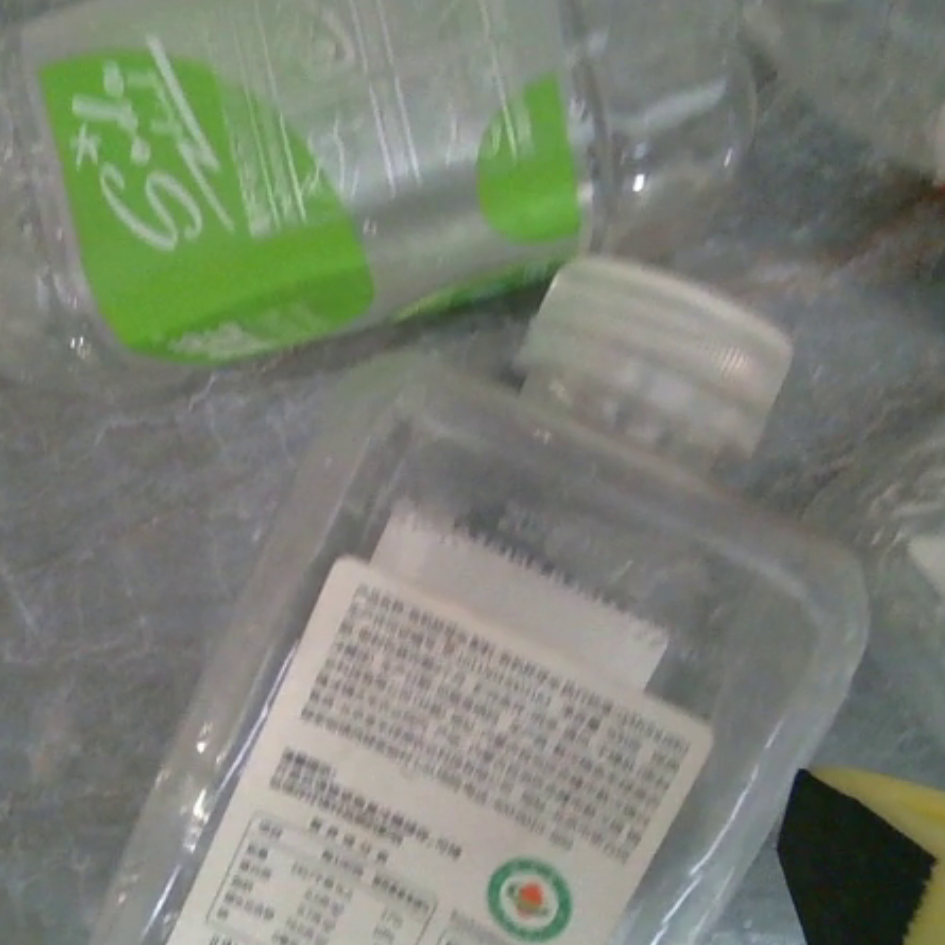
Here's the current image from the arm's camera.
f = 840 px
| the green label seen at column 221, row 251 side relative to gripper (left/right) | left |
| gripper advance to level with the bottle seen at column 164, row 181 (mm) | 57 |
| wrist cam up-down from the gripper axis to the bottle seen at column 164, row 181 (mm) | up by 62 |
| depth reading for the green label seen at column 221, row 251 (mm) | 118 |
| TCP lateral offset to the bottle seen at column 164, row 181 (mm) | left by 30 |
